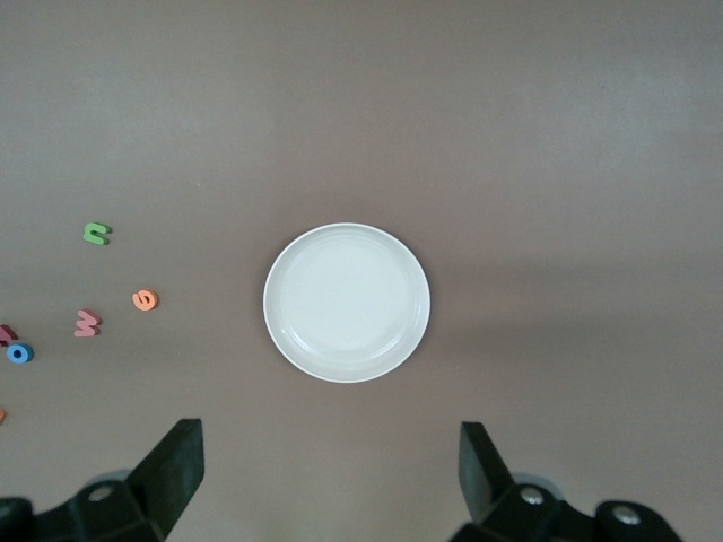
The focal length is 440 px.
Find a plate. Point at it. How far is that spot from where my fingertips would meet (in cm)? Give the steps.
Where the fingertips would meet: pixel (335, 431), depth ≈ 16.4 cm
Plate: pixel (347, 290), depth ≈ 53.8 cm
Forward = object depth - fingertip depth = 53.8 - 16.4 = 37.4 cm
Right of the fingertips ≈ -1.0 cm
Down from the fingertips ≈ -3.8 cm
Total distance = √(forward² + right² + down²) = √(37.4² + (-1.0)² + (-3.8)²) = 37.6 cm
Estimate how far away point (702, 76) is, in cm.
49.7
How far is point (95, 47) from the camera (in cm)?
47.6
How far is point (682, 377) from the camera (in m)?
0.573
